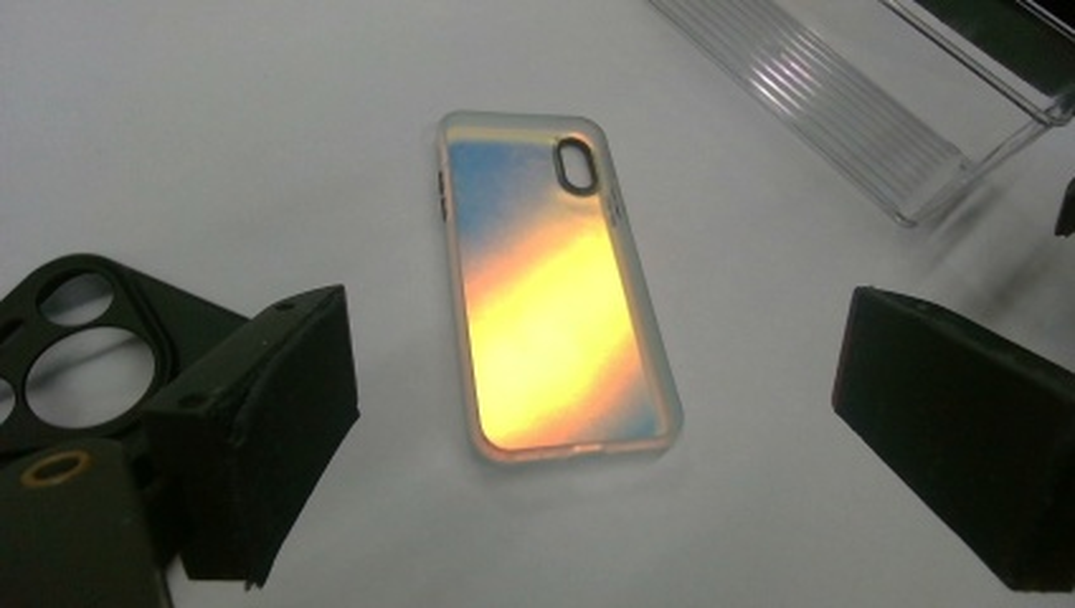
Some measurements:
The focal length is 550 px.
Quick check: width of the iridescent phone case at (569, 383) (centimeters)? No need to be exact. roughly 8 centimeters
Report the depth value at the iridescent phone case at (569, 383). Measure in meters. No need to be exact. Approximately 0.19 meters.
